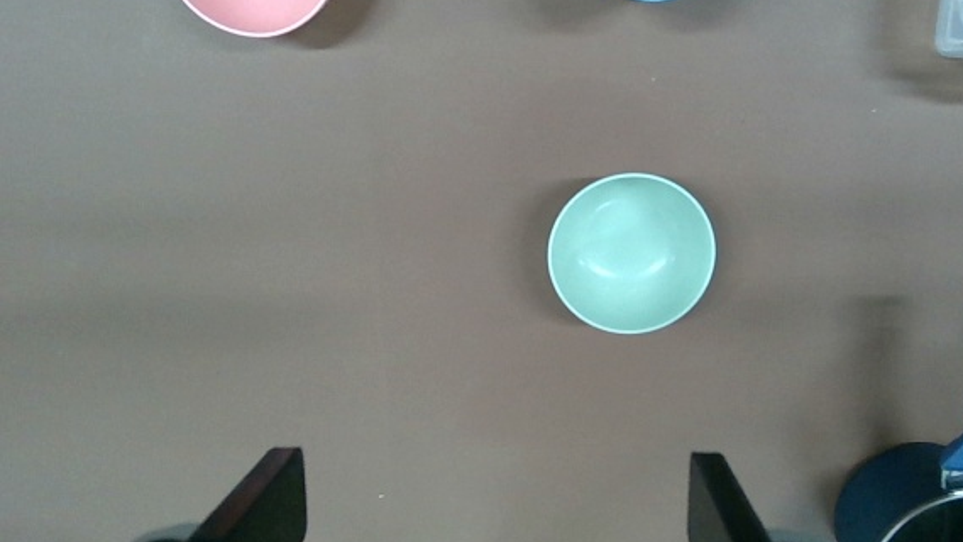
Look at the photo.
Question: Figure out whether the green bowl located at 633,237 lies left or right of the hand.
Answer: Hmm, right.

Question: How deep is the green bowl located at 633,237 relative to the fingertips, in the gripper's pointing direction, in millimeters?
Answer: 411 millimeters.

